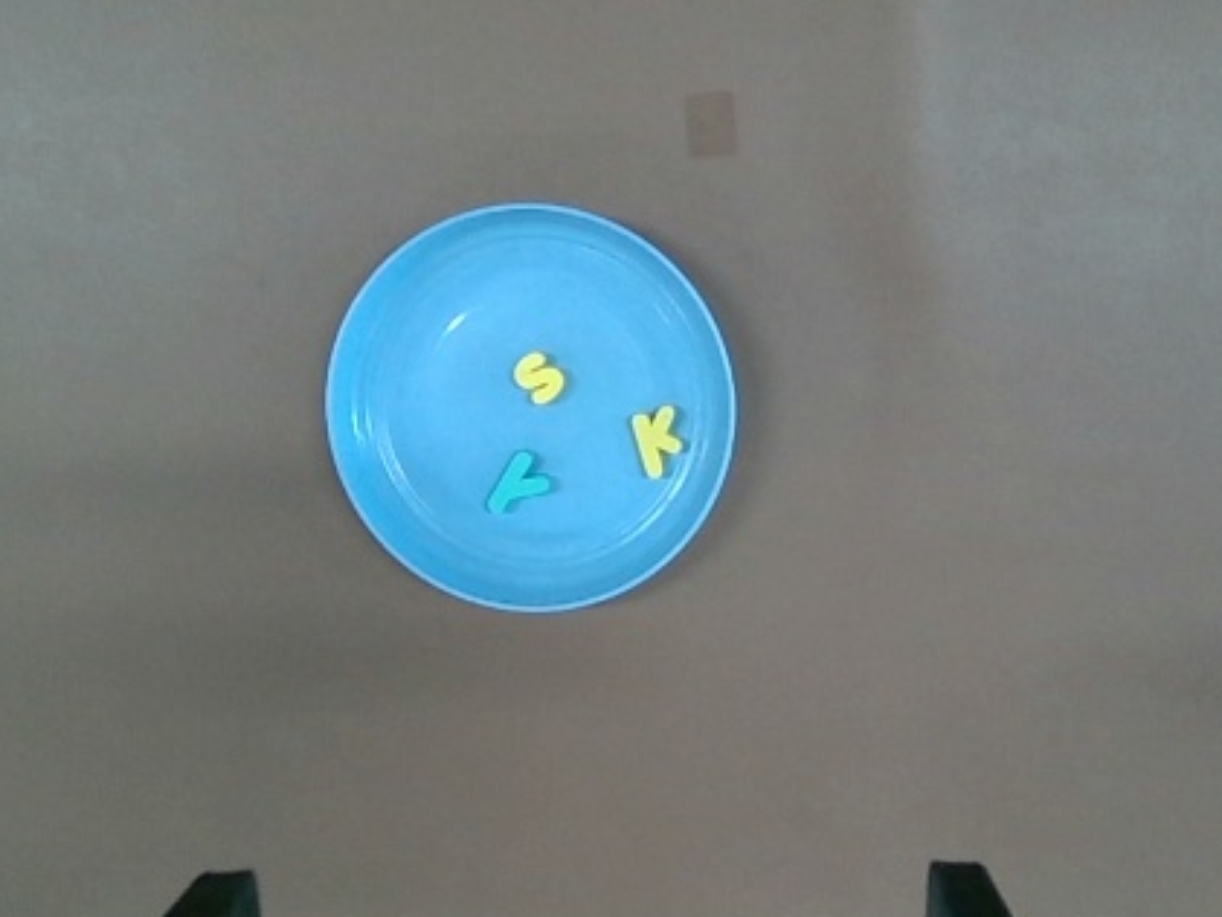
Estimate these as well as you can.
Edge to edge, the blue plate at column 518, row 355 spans 7.8 inches.
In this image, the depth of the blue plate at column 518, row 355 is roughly 22.0 inches.
